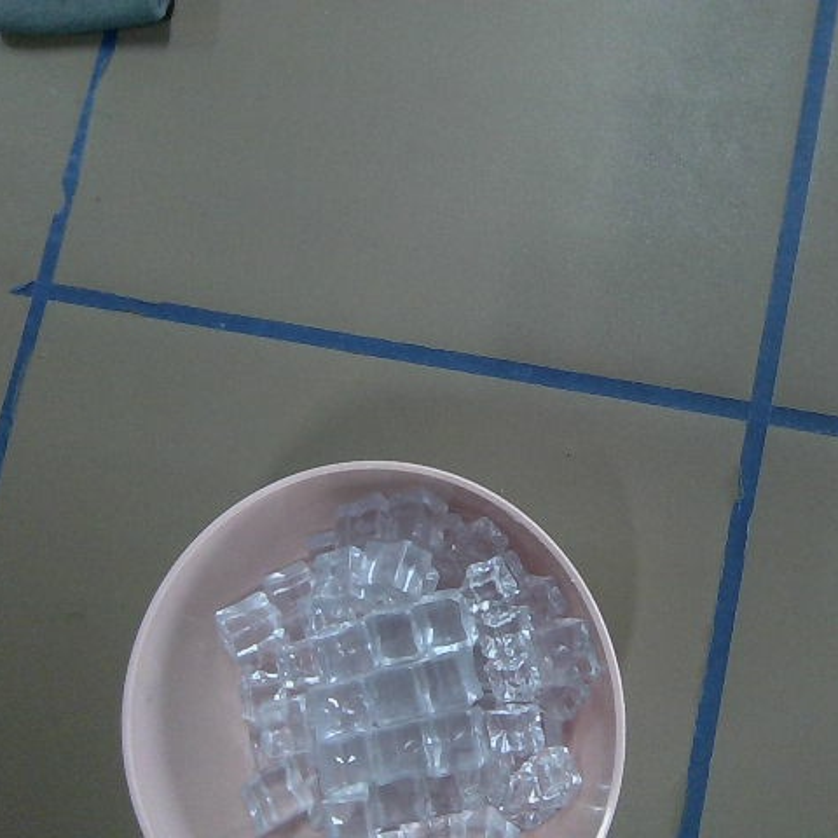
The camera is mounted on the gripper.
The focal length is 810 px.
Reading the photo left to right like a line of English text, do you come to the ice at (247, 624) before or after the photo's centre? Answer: before
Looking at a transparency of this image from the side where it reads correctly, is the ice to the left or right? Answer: left
